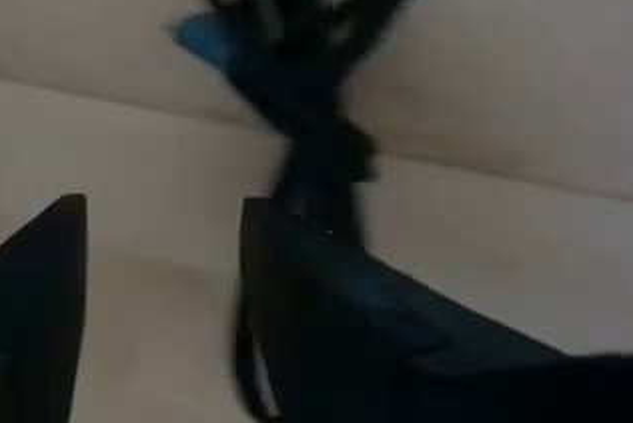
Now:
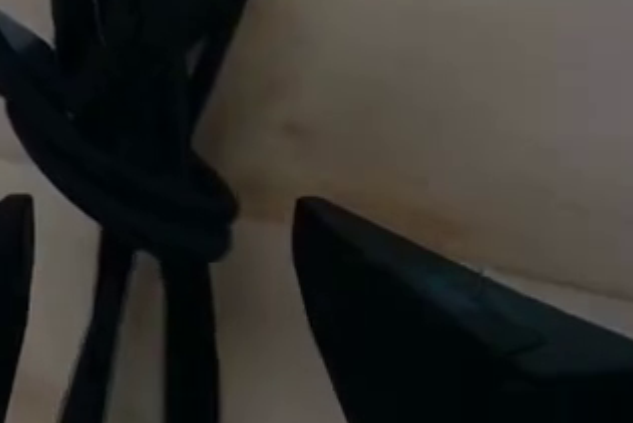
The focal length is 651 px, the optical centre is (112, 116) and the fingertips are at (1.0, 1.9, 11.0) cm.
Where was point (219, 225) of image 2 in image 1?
[361, 159]
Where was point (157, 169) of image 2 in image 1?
[329, 123]
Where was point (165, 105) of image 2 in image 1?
[336, 81]
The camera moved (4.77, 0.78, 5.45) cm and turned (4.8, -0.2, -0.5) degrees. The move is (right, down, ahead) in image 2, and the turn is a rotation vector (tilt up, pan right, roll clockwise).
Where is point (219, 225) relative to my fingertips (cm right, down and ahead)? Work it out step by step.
In image 1: (361, 159)
Lens distortion: small
With the camera's turn undone = (361, 159) rotated by (-4.8, 0.2, 0.5) degrees = (365, 217)
Shift in x = 365 - 219 = 146 px
Pixels from centre = 365 - 112 = 253 px
Depth = (focal length * move right - pixels from centre * move ahead) / shift = (651 * 4.77 - 253 * 5.45) / 146 = (3105.27 - 1378.85) / 146 = 1726.42 / 146 = 11.8 cm
Right of the camera = (x - centre x) * depth / focal length = (219 - 112) * 11.8 / 651 = 1.9 cm
Down from the camera = (y - centre y) * depth / focal length = (225 - 116) * 11.8 / 651 = 2.0 cm
Offset = (right, down, depth) - fingertips = (1.9, 2.0, 11.8) - (1.0, 1.9, 11.0) = (0.9, 0.1, 0.8) cm
If I closed now, would that point be between the fingertips? maybe
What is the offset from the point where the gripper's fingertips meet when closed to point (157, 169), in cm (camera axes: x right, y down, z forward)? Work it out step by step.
In image 1: (329, 123)
Lens distortion: small
With the camera's turn undone = (329, 123) rotated by (-4.8, 0.2, 0.5) degrees = (332, 180)
Shift in x = 332 - 157 = 175 px
Pixels from centre = 332 - 112 = 220 px
Depth = (focal length * move right - pixels from centre * move ahead) / shift = (651 * 4.77 - 220 * 5.45) / 175 = (3105.27 - 1199) / 175 = 1906.27 / 175 = 10.9 cm
Right of the camera = (x - centre x) * depth / focal length = (157 - 112) * 10.9 / 651 = 0.8 cm
Down from the camera = (y - centre y) * depth / focal length = (169 - 116) * 10.9 / 651 = 0.9 cm
Offset = (right, down, depth) - fingertips = (0.8, 0.9, 10.9) - (1.0, 1.9, 11.0) = (-0.2, -1.0, -0.1) cm
If I closed now, would that point be between the fingertips? yes
